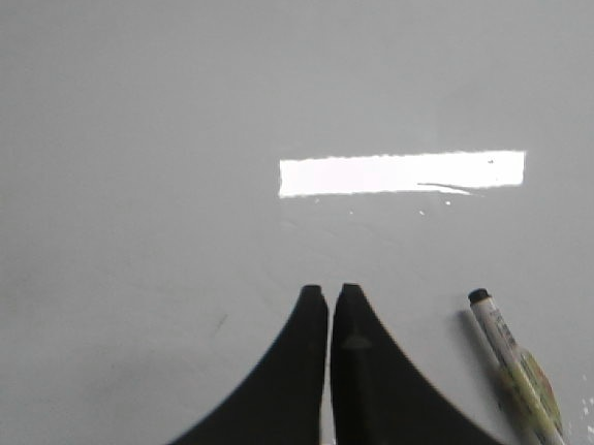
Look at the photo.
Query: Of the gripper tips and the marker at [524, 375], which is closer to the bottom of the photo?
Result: the marker at [524, 375]
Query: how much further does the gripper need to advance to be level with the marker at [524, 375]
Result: 154 millimeters
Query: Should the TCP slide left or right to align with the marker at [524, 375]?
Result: right
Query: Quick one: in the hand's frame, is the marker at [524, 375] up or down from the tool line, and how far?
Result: 153 millimeters down
